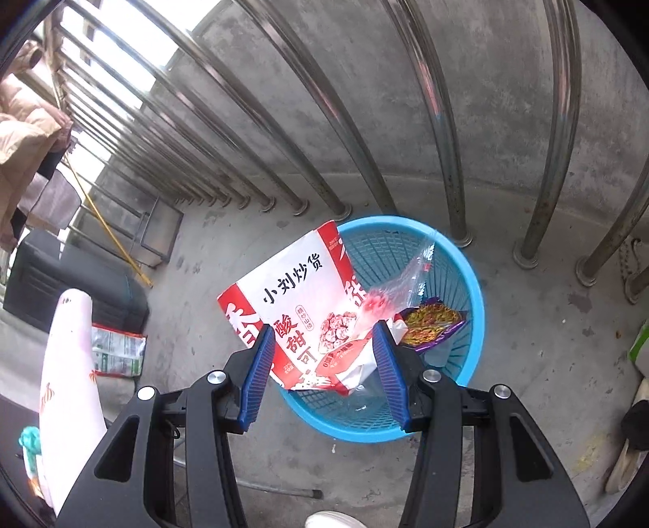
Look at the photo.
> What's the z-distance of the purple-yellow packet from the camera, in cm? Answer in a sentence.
The purple-yellow packet is at a depth of 25.2 cm.
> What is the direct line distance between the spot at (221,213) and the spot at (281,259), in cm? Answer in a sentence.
The spot at (221,213) and the spot at (281,259) sit about 82.6 cm from each other.
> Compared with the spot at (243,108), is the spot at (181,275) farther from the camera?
yep
